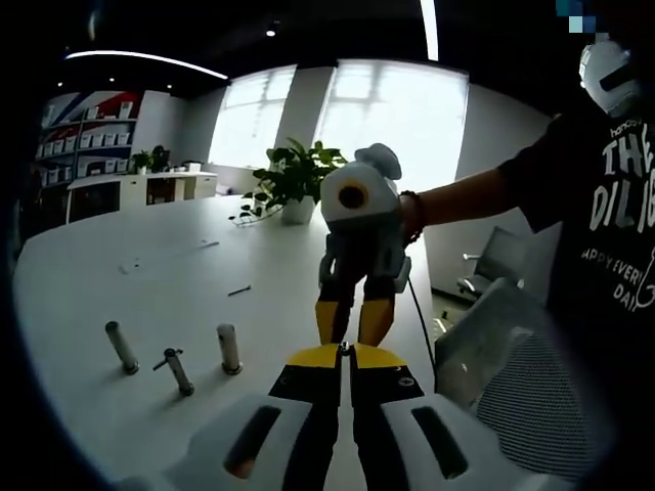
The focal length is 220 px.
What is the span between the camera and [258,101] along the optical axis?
2865mm

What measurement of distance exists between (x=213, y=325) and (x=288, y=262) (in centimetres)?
28.6

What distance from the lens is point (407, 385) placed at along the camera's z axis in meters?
0.068

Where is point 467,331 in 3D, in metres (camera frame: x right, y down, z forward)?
(0.204, 0.134, 0.289)

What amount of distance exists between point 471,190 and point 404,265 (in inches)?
8.13

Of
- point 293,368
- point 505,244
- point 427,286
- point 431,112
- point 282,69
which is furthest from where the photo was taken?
point 282,69

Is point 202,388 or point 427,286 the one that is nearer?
point 202,388

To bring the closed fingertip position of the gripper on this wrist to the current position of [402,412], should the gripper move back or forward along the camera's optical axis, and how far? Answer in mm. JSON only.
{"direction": "back", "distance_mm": 64}

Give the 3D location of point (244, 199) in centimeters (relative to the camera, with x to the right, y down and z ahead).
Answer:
(-58.4, -29.4, 118.3)

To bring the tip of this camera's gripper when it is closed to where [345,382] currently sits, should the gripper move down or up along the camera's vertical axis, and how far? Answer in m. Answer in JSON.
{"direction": "down", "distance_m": 0.106}

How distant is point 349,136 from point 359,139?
143mm

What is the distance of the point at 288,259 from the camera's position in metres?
0.547

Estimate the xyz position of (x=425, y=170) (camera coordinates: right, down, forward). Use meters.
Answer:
(0.952, -0.895, 2.219)

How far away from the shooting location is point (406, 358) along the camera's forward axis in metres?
0.293

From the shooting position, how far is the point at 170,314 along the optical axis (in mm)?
242

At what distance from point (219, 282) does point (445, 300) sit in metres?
2.423

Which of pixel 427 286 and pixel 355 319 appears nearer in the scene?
pixel 355 319

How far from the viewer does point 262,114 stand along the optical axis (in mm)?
2880

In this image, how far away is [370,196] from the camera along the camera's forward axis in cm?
18.8

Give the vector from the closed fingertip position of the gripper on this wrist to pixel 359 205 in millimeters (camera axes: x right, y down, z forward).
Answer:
(13, -99, 79)

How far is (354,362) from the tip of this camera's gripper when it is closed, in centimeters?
2.4

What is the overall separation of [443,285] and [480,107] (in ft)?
7.303

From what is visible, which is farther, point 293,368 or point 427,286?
point 427,286

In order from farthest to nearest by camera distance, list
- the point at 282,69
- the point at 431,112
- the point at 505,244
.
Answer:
the point at 282,69 > the point at 431,112 > the point at 505,244

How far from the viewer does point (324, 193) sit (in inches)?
7.89

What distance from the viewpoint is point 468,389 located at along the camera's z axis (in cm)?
22.4

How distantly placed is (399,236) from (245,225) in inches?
26.33
